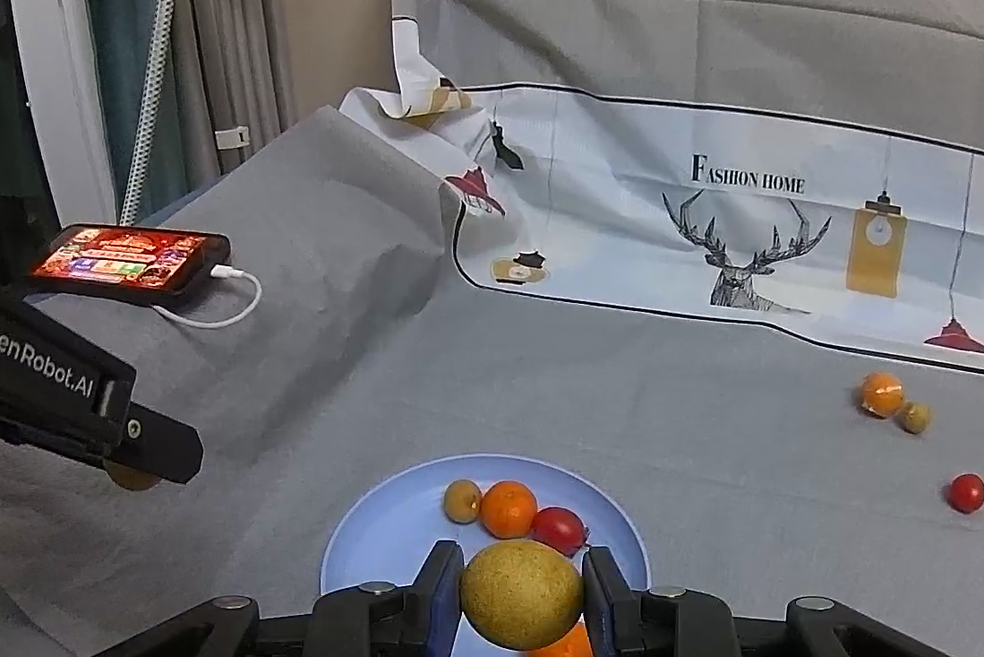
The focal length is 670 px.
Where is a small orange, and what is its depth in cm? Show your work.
Location: (508, 507)
Edges: (480, 509), (536, 509)
Apparent size = 536 − 480 = 56 px
Actual size ≈ 3.6 cm
Depth = focal length × actual size / apparent size = 670 × 3.6 / 56 = 43.1 cm
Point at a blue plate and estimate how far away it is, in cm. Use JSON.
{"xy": [397, 520], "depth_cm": 43.7}
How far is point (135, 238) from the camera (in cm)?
41.7
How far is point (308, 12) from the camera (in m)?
0.942
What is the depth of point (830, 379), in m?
0.564
